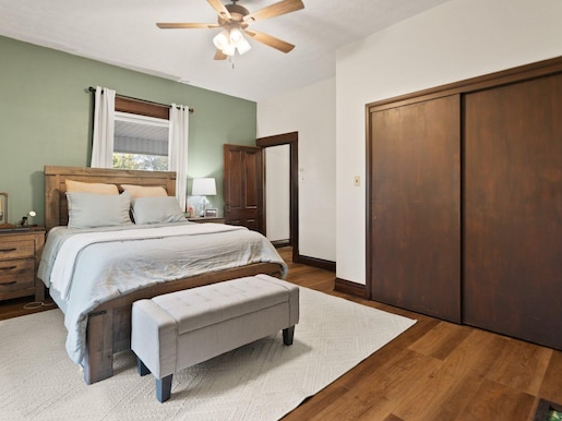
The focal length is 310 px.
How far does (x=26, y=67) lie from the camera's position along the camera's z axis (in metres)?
3.29

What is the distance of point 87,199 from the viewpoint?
3176mm

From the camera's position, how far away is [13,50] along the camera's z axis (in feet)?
10.5

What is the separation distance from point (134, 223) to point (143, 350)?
214 centimetres

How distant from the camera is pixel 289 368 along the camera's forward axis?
204cm

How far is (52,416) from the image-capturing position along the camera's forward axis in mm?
1507

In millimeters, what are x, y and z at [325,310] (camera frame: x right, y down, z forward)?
(426, 981, 3083)

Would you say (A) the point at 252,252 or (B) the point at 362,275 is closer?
(A) the point at 252,252

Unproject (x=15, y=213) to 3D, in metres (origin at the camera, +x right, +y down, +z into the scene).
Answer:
(-3.05, 0.03, 3.29)

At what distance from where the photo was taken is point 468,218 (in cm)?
284

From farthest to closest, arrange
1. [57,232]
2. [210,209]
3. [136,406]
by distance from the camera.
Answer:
[210,209]
[57,232]
[136,406]

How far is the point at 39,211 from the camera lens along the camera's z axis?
11.3 ft

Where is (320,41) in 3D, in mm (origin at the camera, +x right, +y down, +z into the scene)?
(433, -1926, 3510)

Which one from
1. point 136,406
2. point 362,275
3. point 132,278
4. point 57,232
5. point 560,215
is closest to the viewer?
point 136,406

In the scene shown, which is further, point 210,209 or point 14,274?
point 210,209

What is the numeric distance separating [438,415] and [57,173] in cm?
419

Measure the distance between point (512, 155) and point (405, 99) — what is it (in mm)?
1054

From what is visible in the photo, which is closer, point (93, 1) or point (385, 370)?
point (385, 370)

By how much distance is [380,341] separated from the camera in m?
2.47

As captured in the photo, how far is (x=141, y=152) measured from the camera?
4.32 m

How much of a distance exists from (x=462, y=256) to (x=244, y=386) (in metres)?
2.20

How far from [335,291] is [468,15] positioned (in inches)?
118

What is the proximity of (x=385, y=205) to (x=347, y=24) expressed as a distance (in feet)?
6.21
